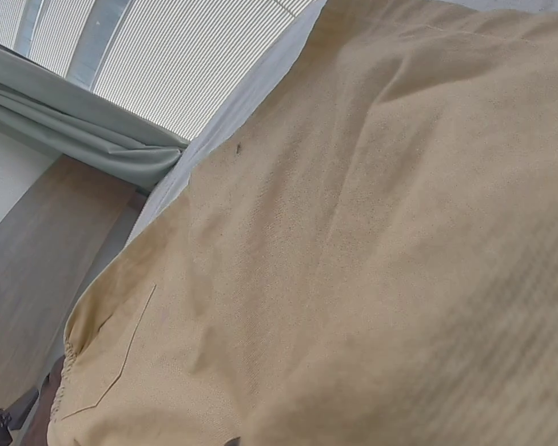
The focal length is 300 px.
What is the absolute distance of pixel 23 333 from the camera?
677 mm

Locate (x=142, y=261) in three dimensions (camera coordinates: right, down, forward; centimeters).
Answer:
(-16.4, 4.2, 33.2)

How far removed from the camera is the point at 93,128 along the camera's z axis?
3.556 ft

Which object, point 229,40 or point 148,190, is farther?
point 148,190

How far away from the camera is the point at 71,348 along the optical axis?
0.966ft

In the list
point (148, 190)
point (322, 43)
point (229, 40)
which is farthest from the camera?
point (148, 190)

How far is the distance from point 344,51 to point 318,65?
0.086 feet

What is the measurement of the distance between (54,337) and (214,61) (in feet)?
3.690

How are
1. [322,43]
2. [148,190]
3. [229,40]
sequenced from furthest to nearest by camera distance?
[148,190]
[229,40]
[322,43]

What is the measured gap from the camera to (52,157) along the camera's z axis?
3.737ft

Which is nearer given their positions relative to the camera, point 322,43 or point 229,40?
point 322,43

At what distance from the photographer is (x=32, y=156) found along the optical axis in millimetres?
1079

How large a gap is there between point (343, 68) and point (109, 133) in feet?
3.885

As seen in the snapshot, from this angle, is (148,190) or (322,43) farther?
(148,190)

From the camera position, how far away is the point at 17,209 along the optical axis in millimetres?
899

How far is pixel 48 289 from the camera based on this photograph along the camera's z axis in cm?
81.3

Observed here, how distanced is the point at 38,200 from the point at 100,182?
0.292m

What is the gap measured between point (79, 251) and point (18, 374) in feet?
1.635

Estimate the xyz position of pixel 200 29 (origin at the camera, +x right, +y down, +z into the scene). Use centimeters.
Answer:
(-27.0, -71.8, 99.8)

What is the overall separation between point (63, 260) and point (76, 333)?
0.812 m

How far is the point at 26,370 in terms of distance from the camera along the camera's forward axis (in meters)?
0.616

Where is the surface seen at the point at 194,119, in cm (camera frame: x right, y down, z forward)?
(-35.1, -44.8, 122.9)

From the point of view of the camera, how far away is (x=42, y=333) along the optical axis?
71.6 centimetres
